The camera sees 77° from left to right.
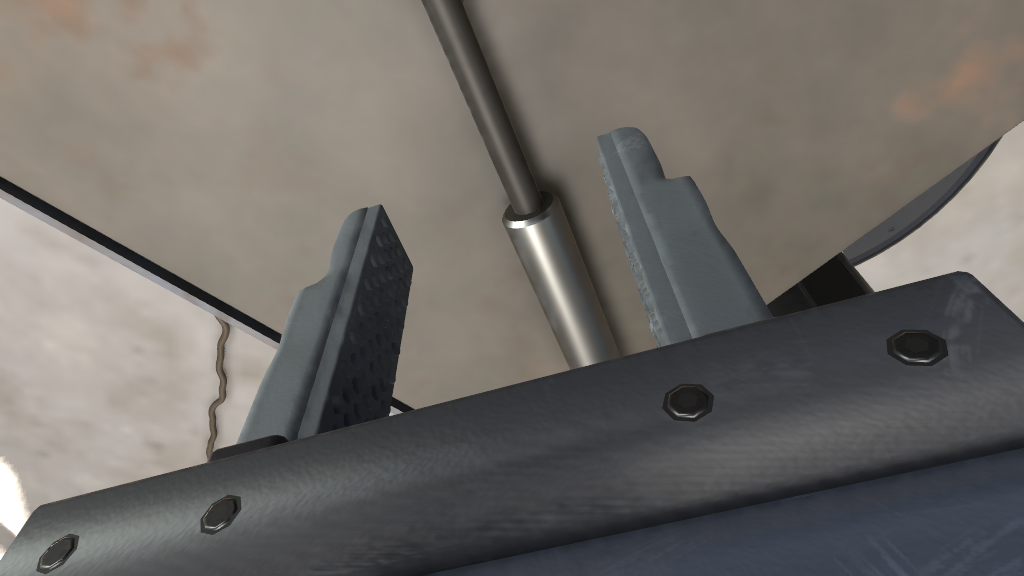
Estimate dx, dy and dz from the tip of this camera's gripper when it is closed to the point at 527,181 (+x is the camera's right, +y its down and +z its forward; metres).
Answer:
(0.009, -0.020, 0.085)

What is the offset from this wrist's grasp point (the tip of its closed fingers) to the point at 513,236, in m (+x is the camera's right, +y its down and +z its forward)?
(0.004, 0.000, 0.095)

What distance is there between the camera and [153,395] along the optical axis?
1.40 metres

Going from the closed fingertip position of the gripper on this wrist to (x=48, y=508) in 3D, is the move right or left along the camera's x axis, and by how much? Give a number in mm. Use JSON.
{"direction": "left", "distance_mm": 54}

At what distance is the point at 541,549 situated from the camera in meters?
0.06

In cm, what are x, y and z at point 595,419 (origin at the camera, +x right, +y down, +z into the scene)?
(0.8, 1.3, 6.3)

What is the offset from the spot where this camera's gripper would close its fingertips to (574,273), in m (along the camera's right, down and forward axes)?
(0.028, 0.014, 0.105)

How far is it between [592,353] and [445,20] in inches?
5.85

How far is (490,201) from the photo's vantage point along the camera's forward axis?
263 mm

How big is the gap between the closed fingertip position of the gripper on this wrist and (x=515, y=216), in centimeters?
9.4

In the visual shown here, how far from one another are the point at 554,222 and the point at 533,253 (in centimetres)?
1.5

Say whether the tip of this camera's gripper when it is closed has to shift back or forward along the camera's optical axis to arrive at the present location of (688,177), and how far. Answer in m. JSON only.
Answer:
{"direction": "back", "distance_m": 0.037}

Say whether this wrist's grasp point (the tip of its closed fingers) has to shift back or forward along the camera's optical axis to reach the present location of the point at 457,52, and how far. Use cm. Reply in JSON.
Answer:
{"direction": "forward", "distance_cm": 5.6}

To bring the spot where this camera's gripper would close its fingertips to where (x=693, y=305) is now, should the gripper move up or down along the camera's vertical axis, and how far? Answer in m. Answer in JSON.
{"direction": "down", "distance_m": 0.022}

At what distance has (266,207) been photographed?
10.26 inches

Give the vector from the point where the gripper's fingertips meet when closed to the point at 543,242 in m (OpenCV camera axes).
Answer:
(0.015, 0.002, 0.093)

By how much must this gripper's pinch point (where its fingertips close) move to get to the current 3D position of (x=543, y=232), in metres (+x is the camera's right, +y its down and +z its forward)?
(0.015, -0.001, 0.090)

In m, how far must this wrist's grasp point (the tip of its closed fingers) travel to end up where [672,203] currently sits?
0.05

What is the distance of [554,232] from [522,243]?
13 mm

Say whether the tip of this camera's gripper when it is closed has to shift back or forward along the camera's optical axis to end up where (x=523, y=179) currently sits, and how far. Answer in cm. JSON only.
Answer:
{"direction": "forward", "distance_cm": 8.4}
